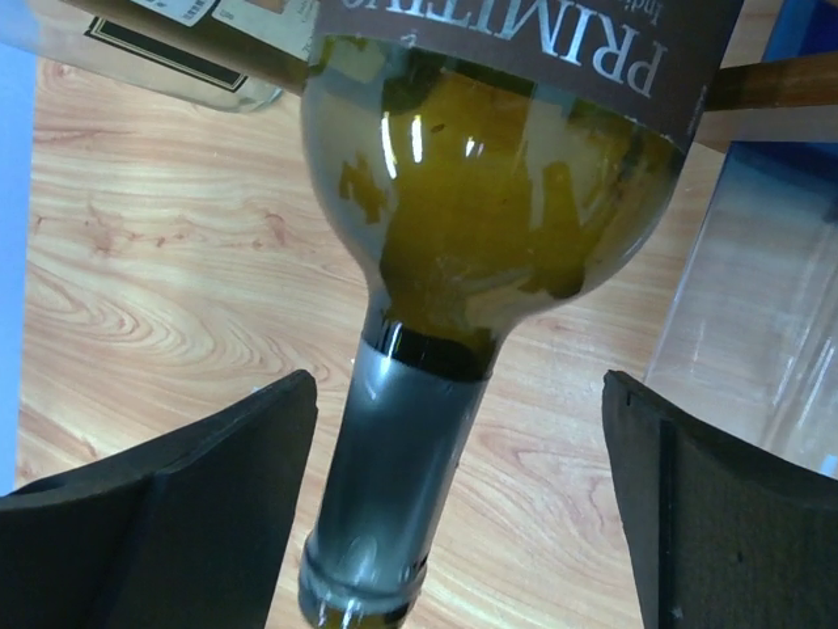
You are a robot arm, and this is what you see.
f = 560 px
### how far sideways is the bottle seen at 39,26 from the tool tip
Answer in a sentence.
Laterally, the bottle seen at 39,26 lies away from the gripper tips by 0.184 m left.

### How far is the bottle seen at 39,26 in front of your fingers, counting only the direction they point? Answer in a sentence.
For the fingertips to be even with the bottle seen at 39,26, the arm must advance 0.166 m.

